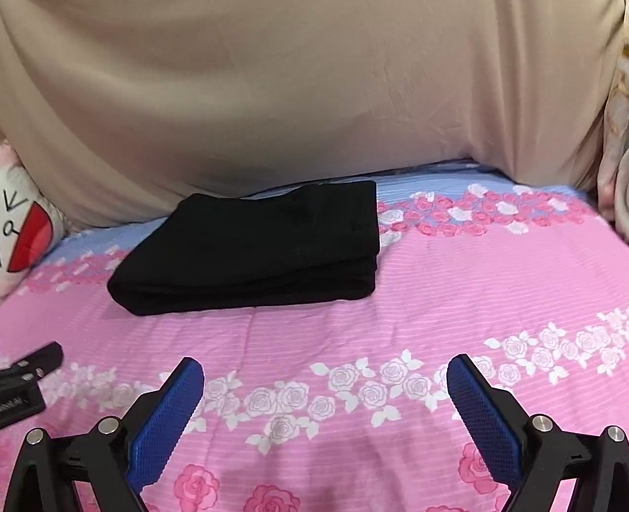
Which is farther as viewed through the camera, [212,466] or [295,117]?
[295,117]

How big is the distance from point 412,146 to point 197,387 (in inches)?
18.59

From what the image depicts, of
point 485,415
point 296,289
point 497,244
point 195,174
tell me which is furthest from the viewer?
point 195,174

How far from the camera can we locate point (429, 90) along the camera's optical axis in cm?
38.5

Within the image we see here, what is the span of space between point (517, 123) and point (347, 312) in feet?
1.44

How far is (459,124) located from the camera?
429 mm

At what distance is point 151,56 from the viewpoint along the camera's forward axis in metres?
0.31

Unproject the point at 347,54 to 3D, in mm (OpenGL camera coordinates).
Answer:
(41, 270, -340)

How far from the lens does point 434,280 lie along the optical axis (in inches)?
11.69

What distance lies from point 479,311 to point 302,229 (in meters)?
0.20

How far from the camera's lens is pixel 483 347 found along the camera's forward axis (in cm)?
21.3

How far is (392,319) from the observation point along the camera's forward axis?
0.847ft

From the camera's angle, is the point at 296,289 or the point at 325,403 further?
the point at 296,289

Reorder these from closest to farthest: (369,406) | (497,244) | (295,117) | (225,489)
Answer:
(225,489) → (369,406) → (497,244) → (295,117)

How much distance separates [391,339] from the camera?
0.24 metres

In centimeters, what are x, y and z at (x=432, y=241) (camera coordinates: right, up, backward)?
(14.6, 1.9, -35.9)

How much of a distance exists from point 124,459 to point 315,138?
445 mm

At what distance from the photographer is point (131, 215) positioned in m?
0.56

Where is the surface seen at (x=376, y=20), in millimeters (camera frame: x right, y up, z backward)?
(76, 313, -307)

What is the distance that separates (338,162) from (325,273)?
10.48 inches

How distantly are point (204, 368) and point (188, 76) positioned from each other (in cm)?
36.9

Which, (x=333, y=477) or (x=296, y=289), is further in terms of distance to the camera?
(x=296, y=289)

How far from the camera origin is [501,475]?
0.06 metres
